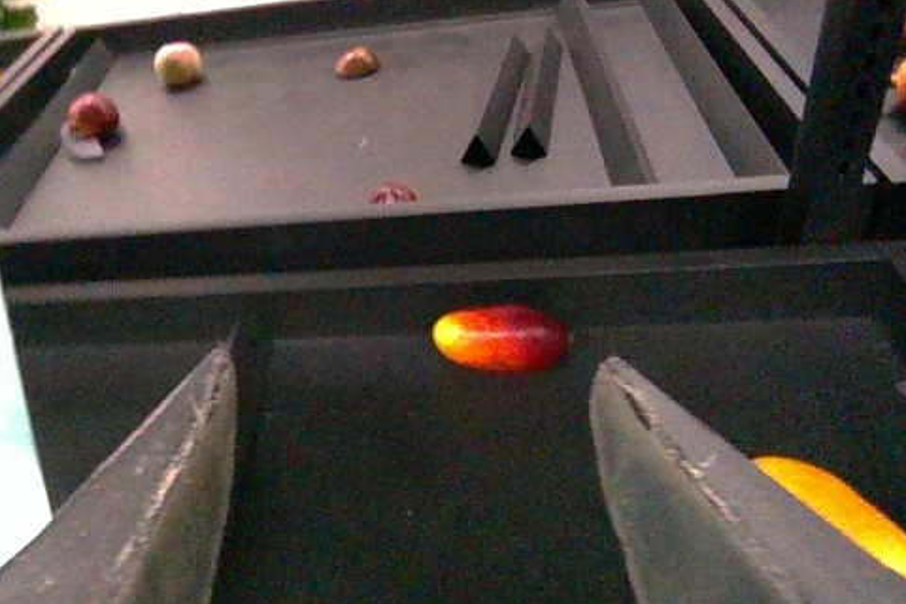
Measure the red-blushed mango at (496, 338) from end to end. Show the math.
Actual size ≈ 12.6 cm
Endpoints: (433, 338), (570, 338)
Size in the image = 570 - 433 = 137 px
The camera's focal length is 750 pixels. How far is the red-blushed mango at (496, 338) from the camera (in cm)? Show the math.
Distance = focal length × actual size / size in the image = 750 × 12.6 / 137 = 69.0 cm
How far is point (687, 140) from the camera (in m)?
0.972
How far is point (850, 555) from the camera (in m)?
0.065
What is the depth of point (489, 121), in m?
1.050
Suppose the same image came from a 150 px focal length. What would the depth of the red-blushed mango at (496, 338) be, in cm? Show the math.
Distance = focal length × actual size / size in the image = 150 × 12.6 / 137 = 13.8 cm
